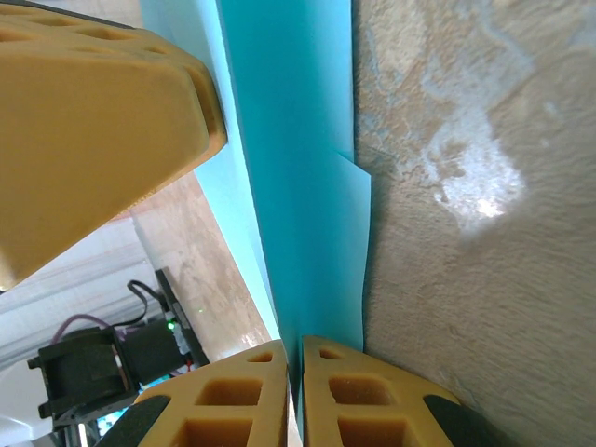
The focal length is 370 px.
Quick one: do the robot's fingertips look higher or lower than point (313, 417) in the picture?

Higher.

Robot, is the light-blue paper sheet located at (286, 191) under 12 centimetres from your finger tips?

Yes.

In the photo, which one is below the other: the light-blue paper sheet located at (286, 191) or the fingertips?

The fingertips.

